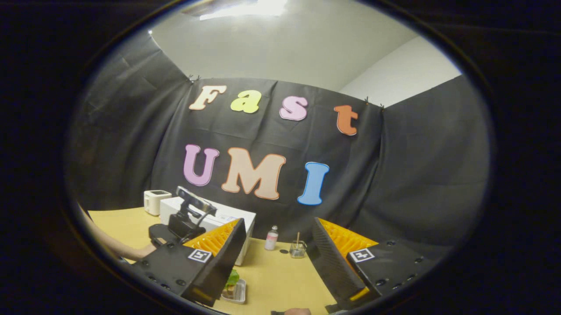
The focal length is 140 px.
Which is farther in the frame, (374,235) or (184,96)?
(184,96)

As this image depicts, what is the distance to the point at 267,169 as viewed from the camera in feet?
2.69

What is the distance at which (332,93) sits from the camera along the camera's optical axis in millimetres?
947

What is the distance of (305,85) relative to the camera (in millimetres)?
960

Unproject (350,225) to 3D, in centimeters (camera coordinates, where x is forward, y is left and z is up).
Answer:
(79.8, -48.7, -52.0)

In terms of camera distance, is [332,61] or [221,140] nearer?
[221,140]

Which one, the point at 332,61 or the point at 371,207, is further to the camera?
the point at 332,61

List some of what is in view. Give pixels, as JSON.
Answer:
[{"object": "shallow white tray", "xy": [239, 293]}]

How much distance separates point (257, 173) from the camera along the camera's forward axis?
81.4 centimetres

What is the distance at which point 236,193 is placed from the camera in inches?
31.28

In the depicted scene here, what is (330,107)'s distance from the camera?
92.0 centimetres

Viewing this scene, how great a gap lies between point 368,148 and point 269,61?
1884 mm

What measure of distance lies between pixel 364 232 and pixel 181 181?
1278 millimetres

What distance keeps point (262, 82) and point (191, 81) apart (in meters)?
0.80

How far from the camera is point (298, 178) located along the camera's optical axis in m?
0.83

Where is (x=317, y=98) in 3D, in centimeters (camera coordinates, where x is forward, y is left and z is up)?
(93.7, -27.2, 53.2)

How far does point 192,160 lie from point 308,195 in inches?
31.61

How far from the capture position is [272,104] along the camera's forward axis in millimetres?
918
